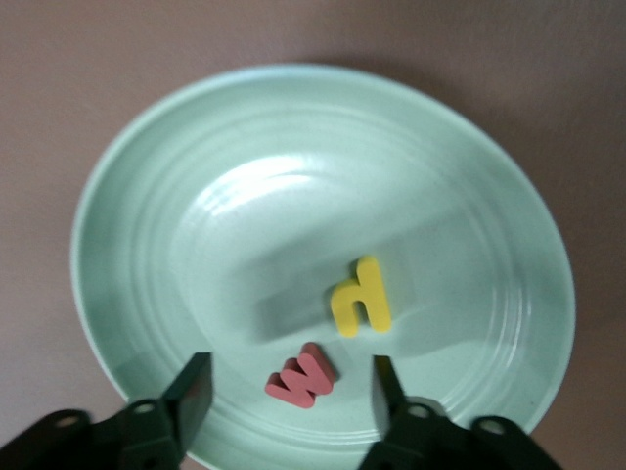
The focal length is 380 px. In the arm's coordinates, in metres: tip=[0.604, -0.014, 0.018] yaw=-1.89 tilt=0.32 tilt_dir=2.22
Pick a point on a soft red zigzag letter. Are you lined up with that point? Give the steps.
Soft red zigzag letter: at (307, 376)
Going straight down, the gripper lands at: (299, 362)
Offset right in the picture ≈ 0.003 m
Offset up in the picture ≈ -0.007 m
Picture right, in the arm's axes = (cos(yaw), sin(yaw)) = (cos(-1.89), sin(-1.89)) = (-0.314, -0.949)
Picture up, in the arm's axes = (-sin(yaw), cos(yaw)) = (0.949, -0.314)
Move = offset right * picture right + offset up * picture up = 0.003 * (-0.314, -0.949) + (-0.007) * (0.949, -0.314) = (-0.008, -0.001) m
Goal = tip + move = (0.604, -0.014) + (-0.008, -0.001) = (0.596, -0.015) m
Length of the move = sqrt((-0.008)^2 + (-0.001)^2) = 0.008 m
Lined up (within 0.02 m)? 0.008 < 0.02, so yes
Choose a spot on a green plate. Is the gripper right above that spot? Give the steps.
Green plate: at (238, 201)
Going straight down, the gripper lands at: (299, 362)
Offset right in the picture ≈ -0.025 m
Offset up in the picture ≈ 0.076 m
Picture right, in the arm's axes = (cos(yaw), sin(yaw)) = (cos(-1.89), sin(-1.89)) = (-0.314, -0.949)
Picture up, in the arm's axes = (-sin(yaw), cos(yaw)) = (0.949, -0.314)
Move = offset right * picture right + offset up * picture up = -0.025 * (-0.314, -0.949) + 0.076 * (0.949, -0.314) = (0.080, 0.000) m
Goal = tip + move = (0.604, -0.014) + (0.080, 0.000) = (0.684, -0.014) m
Length of the move = sqrt(0.080^2 + 0.000^2) = 0.080 m
Lined up (within 0.02 m)? 0.080 >= 0.02, so no
